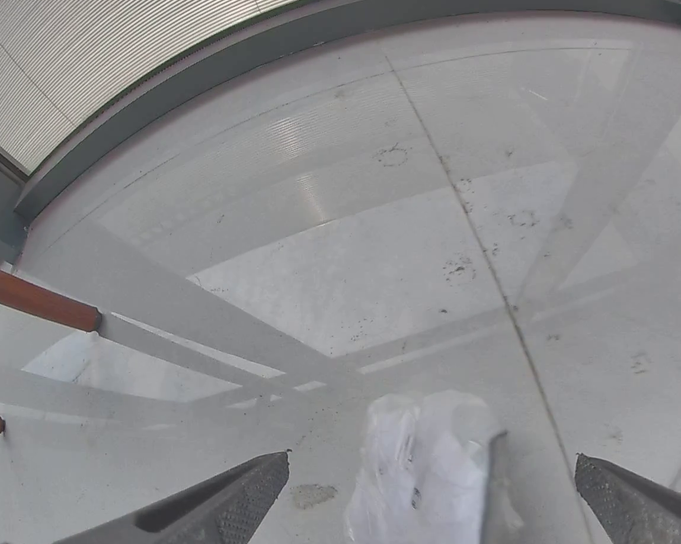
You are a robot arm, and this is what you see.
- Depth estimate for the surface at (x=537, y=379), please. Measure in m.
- Approximately 0.151 m
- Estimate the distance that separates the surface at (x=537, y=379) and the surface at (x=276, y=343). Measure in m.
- Approximately 0.176 m
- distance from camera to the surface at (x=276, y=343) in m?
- Approximately 0.218 m
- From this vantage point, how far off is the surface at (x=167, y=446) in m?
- Approximately 0.211 m
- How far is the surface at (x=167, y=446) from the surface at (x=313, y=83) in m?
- Approximately 0.399 m
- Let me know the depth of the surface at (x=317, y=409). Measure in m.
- Approximately 0.188 m
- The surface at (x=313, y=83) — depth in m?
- Approximately 0.357 m
